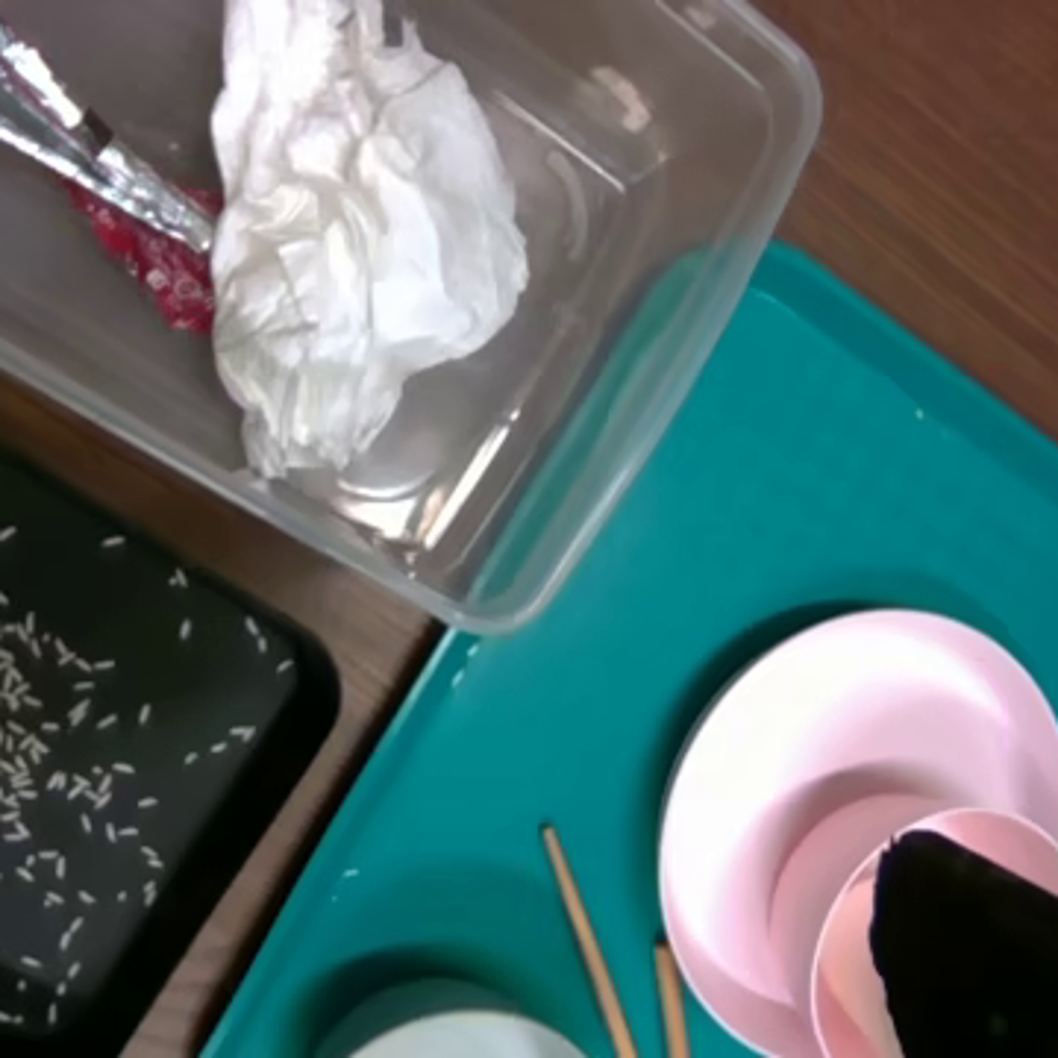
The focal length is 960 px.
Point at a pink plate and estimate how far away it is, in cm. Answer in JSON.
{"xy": [886, 706], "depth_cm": 38.9}
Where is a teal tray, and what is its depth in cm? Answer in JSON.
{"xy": [847, 486], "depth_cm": 38.8}
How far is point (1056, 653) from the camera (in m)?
0.41
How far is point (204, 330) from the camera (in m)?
0.32
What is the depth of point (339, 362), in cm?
30.0
